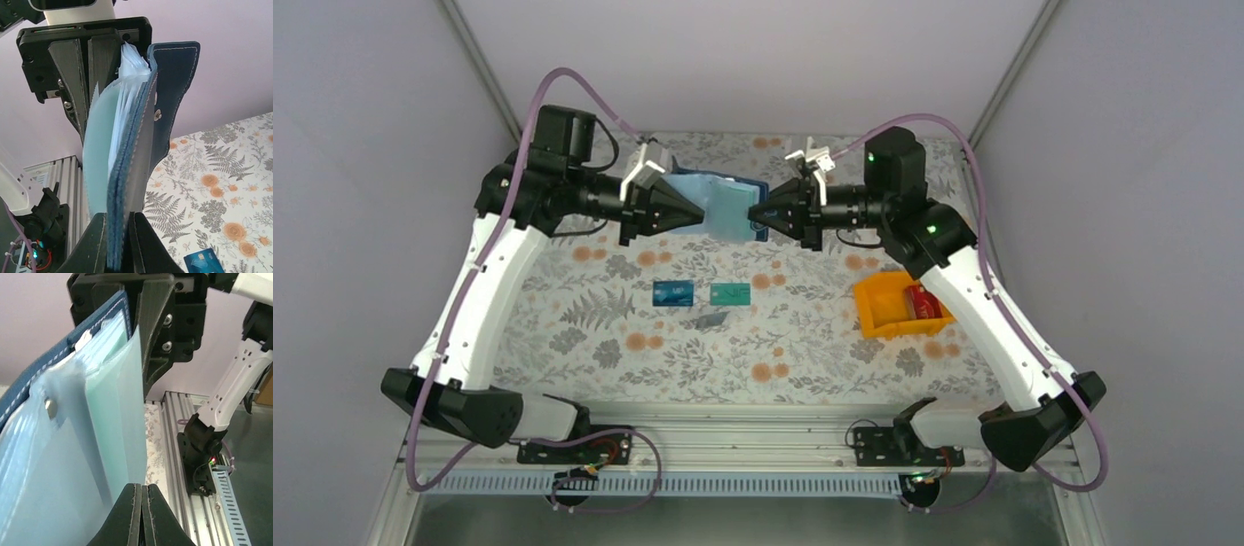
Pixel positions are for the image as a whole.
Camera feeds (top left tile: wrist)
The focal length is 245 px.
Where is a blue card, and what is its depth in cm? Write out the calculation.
Pixel: (205, 261)
Edges: (184, 260), (218, 260)
Size in the image = 218 - 184 = 34 px
Actual size ≈ 6.3 cm
Depth = focal length × actual size / size in the image = 245 × 6.3 / 34 = 45.4 cm
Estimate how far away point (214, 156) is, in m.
0.679
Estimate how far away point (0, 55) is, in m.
0.627
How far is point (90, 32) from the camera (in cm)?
16.1
